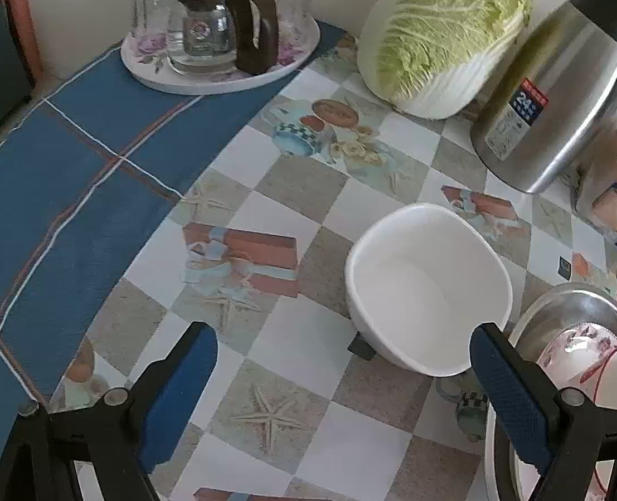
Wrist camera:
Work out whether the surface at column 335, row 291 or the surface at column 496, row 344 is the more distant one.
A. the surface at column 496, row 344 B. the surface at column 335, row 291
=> B. the surface at column 335, row 291
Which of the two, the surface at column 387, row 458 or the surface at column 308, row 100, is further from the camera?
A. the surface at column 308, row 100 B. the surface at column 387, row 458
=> A. the surface at column 308, row 100
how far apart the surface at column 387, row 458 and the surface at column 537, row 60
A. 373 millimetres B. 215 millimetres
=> A. 373 millimetres
